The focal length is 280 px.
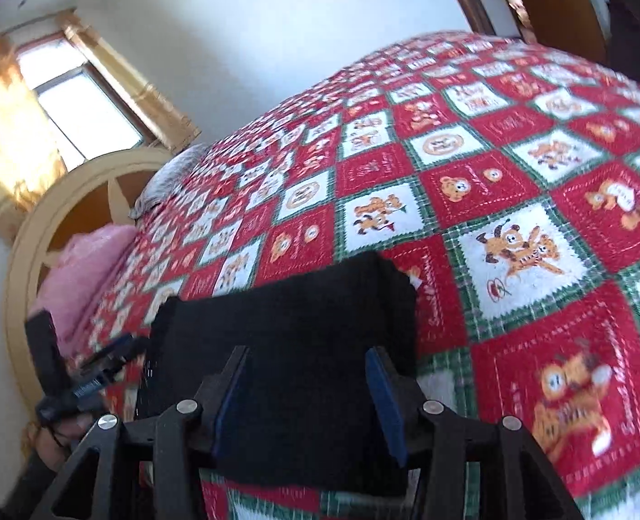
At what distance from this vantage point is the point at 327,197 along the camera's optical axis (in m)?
0.326

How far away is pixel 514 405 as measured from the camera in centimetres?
9.5

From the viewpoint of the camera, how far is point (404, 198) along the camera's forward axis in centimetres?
25.3

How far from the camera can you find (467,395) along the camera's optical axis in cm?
11.6

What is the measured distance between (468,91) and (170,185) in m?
1.348

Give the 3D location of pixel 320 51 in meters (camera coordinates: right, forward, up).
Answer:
(0.022, 1.797, 1.683)

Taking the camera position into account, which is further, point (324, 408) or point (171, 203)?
point (171, 203)

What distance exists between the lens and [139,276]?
59.3 cm

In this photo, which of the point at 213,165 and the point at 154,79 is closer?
the point at 213,165

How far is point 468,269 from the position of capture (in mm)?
164

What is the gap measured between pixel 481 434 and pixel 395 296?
12.1 centimetres

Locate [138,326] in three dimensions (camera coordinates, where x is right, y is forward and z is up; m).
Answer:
(-0.313, 0.401, -0.110)

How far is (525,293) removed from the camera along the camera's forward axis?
12.6 cm

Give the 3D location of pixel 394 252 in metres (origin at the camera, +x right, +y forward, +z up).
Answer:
(0.058, 0.214, 0.006)

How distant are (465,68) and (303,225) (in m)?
0.500

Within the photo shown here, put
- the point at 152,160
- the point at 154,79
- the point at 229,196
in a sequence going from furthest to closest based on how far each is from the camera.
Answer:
the point at 154,79 → the point at 152,160 → the point at 229,196

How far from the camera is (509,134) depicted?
0.765ft

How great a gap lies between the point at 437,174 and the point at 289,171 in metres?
0.286

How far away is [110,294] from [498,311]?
92.3 cm

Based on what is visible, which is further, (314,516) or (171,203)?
(171,203)

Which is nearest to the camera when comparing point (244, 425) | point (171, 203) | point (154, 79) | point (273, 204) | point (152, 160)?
point (244, 425)

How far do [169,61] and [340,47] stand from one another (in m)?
1.468

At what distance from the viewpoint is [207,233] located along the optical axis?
0.501 metres
